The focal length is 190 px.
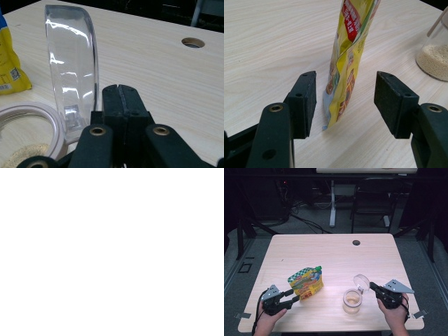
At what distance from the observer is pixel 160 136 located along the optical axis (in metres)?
0.070

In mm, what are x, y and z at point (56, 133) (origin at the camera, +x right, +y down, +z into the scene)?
(-41, 36, 137)

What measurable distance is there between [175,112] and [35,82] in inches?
9.40

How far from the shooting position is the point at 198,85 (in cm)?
33.4

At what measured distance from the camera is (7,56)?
0.271 meters

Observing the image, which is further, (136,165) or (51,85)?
(51,85)

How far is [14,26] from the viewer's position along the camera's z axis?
0.522 metres

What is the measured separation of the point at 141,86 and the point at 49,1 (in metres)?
0.536

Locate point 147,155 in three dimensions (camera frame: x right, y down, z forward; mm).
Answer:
(14, 28, 75)

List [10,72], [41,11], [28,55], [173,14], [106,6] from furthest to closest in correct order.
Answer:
[173,14] → [106,6] → [41,11] → [28,55] → [10,72]

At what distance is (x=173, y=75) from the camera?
353mm

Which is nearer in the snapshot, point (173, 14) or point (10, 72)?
point (10, 72)

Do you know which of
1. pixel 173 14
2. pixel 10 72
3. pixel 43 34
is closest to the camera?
pixel 10 72

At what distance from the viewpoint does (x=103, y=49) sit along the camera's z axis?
426 millimetres

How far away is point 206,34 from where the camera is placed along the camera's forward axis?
18.75 inches

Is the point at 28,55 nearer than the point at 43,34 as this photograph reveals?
Yes

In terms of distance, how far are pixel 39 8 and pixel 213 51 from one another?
53.4 cm

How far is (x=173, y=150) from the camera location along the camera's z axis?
6.2 centimetres

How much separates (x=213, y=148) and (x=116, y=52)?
10.00 inches

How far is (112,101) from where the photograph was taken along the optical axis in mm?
95

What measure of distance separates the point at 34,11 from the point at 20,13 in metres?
0.042

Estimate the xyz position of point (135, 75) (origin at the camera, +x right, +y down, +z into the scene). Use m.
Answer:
(0.043, -0.015, 0.353)

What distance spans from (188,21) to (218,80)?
5.649 feet
